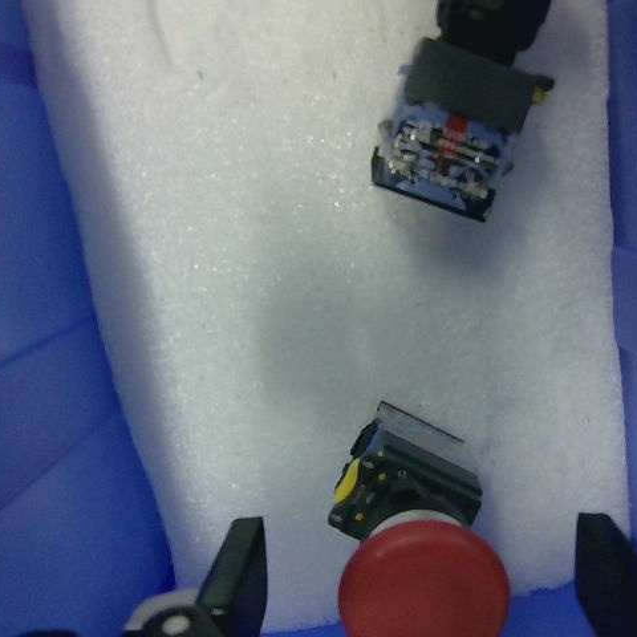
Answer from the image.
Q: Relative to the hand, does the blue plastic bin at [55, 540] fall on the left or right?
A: left
